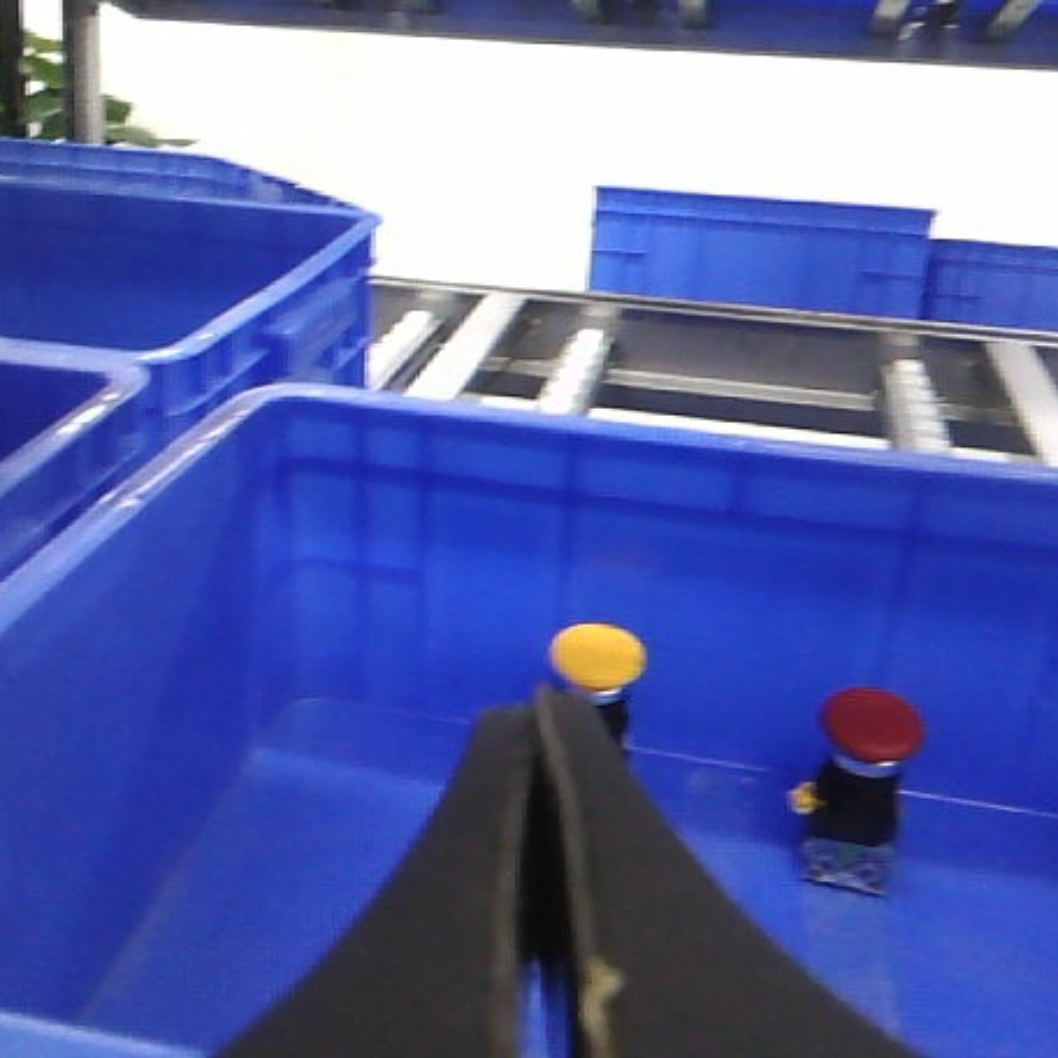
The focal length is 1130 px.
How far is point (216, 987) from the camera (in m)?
0.39
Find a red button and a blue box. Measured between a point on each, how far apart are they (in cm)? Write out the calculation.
Red button: pixel (871, 722), depth: about 41.5 cm
Blue box: pixel (664, 244), depth: about 123.9 cm
Offset across the image: about 34.3 cm
Depth offset = 123.9 - 41.5 = 82.4 cm
Distance = sqrt(offset across the image^2 + depth offset^2) = sqrt(34.3^2 + 82.4^2) = 89.3 cm
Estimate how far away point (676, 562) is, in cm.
46.0
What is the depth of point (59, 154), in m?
1.50
